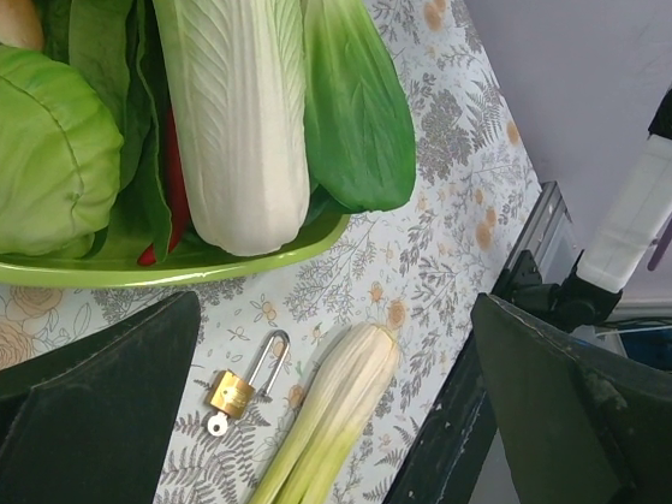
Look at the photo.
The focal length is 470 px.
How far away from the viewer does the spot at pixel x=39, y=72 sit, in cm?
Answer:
20.4 centimeters
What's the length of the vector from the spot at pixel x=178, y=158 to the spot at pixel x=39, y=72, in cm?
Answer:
8.0 centimeters
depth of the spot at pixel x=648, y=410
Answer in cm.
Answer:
6.7 centimeters
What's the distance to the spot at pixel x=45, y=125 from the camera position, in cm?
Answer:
19.9 centimeters
